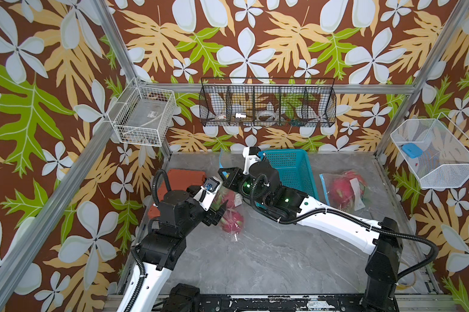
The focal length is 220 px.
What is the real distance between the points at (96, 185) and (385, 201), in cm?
117.3
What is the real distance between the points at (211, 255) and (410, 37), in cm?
111.3
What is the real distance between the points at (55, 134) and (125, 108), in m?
0.288
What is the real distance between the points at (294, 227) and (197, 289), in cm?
45.2
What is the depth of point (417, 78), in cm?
91.3
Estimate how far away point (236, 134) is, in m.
1.170
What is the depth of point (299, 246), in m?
0.902
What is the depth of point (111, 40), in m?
0.785
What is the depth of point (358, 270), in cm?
84.3
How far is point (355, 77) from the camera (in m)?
0.919
